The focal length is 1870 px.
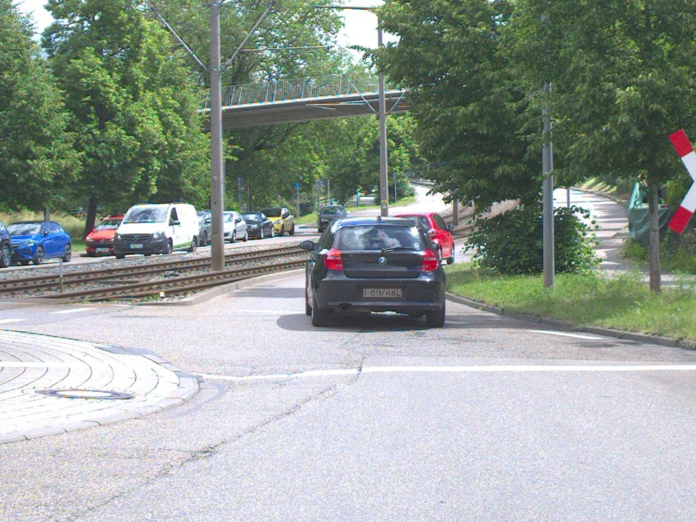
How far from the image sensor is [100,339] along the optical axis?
2201 cm

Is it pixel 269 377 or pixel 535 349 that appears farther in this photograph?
pixel 535 349

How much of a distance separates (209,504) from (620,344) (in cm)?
1272

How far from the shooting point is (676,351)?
69.3 feet

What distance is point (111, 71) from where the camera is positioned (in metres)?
76.6

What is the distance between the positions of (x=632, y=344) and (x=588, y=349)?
92 cm

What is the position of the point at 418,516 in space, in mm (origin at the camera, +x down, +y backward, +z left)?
(1302, -9620, -360)

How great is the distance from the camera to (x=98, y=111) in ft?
257

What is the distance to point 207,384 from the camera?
16.9 meters

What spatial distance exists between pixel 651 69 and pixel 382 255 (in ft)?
17.9

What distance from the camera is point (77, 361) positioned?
18293 millimetres

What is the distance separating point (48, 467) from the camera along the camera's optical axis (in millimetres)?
11133

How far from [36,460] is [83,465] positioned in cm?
37

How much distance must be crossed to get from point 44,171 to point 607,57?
146 ft

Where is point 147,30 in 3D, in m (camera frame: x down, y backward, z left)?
(-9.63, -78.51, 8.44)

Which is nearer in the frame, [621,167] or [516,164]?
[621,167]

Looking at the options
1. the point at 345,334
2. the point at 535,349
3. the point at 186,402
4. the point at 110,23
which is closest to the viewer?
the point at 186,402

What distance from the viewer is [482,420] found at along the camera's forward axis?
1411cm

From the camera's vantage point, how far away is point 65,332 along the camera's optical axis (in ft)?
74.7

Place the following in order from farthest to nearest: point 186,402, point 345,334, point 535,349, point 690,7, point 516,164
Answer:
point 516,164 > point 690,7 > point 345,334 > point 535,349 > point 186,402

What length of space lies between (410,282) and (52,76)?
4696 centimetres

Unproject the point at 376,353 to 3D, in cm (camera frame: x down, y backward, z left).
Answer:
(101, -2041, -32)
